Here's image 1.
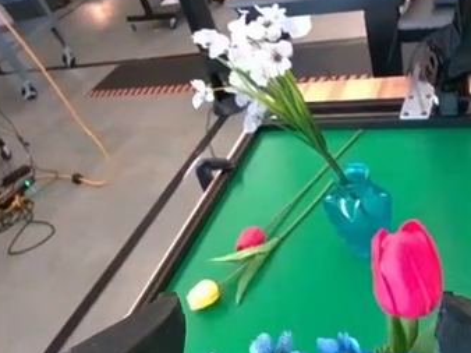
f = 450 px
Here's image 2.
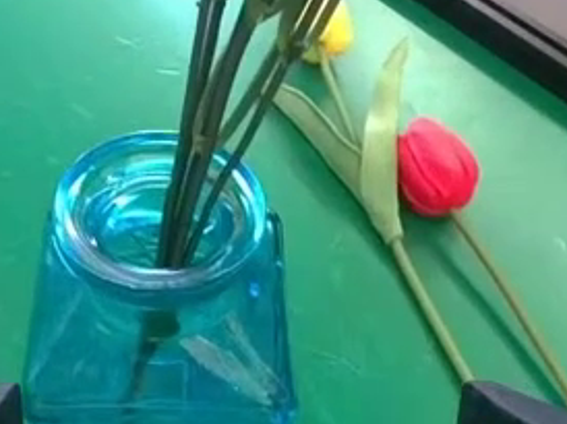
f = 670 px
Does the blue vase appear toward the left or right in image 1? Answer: right
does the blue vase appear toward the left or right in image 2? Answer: left
